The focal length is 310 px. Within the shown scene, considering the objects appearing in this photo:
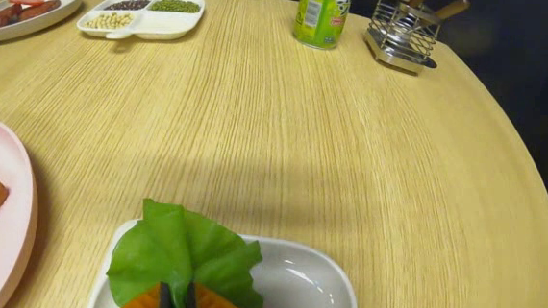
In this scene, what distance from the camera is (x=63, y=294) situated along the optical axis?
13.5cm

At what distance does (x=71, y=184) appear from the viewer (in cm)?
18.5

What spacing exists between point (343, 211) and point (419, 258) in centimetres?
7.7

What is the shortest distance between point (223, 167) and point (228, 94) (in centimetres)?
8.9

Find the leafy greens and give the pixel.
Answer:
[181, 255]

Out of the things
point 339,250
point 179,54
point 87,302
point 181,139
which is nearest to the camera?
point 87,302

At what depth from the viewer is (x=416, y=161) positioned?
270mm

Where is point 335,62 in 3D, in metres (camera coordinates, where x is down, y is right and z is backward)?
(-0.119, 0.076, -0.350)

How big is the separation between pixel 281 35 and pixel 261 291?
13.23 inches

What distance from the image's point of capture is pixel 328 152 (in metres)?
0.25

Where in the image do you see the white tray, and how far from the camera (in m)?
[315, 294], 0.173 m

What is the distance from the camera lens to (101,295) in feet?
0.45

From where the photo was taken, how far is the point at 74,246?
0.16 metres

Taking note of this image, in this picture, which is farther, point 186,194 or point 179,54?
point 179,54

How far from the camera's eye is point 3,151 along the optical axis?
165 millimetres

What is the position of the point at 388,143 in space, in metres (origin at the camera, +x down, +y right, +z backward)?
(-0.011, 0.107, -0.276)

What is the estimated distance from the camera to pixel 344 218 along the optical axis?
219 millimetres

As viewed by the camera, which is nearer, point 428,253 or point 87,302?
point 87,302

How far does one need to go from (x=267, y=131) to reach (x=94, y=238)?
159 millimetres
